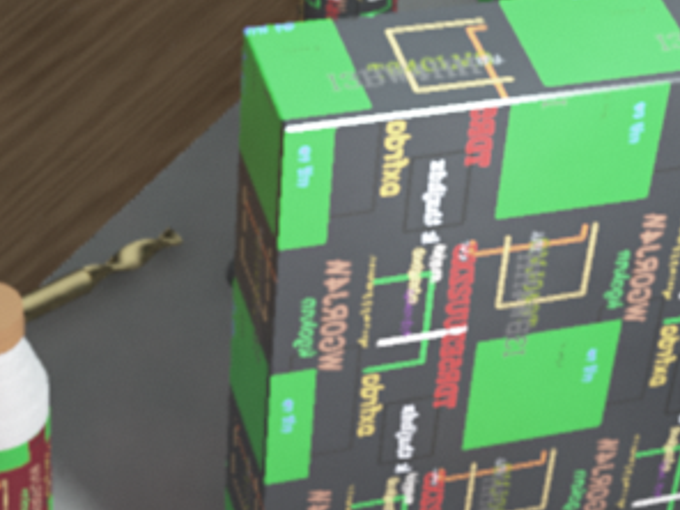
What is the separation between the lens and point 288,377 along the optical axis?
2.732ft

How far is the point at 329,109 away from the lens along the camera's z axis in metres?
0.76

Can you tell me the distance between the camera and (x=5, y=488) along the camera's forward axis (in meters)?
0.93

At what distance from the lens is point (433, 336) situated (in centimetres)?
83.9

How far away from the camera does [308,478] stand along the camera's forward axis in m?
0.87

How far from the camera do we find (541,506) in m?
0.93

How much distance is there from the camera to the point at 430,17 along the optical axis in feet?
2.63
